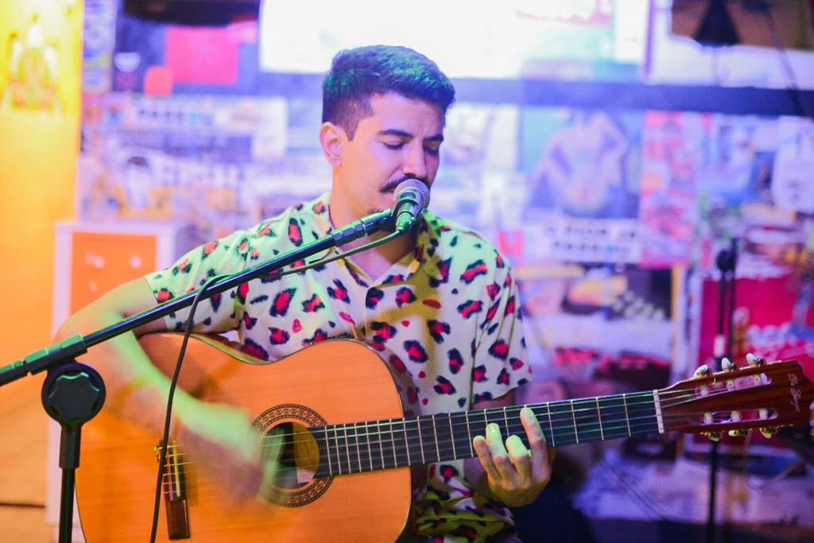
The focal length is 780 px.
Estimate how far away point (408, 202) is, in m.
1.30
